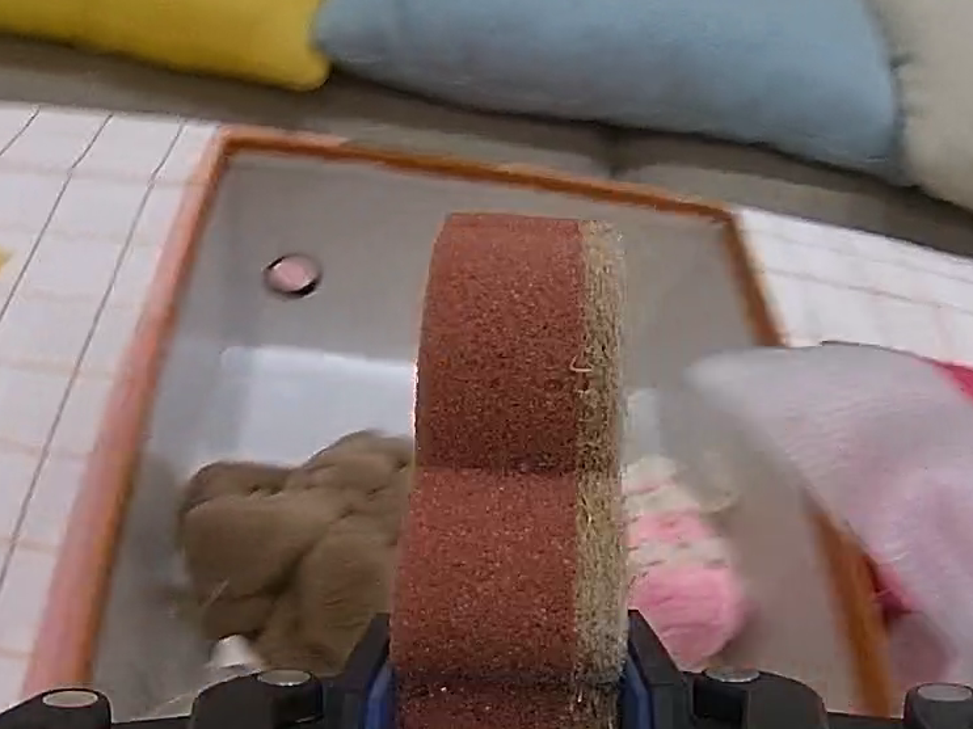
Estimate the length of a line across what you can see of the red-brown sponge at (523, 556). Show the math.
Physical span: about 3.0 cm
Endpoints: (400, 550), (623, 561)
Apparent span = sqrt((623 - 400)^2 + (561 - 550)^2) = 223 px
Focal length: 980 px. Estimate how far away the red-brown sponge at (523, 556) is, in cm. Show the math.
Distance = focal length * physical span / apparent span = 980 * 3.0 / 223 = 13.2 cm
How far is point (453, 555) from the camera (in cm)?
13.0
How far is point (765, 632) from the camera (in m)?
0.321
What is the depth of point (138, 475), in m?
0.255
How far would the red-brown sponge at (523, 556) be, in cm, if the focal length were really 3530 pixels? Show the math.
Distance = focal length * physical span / apparent span = 3530 * 3.0 / 223 = 47.5 cm
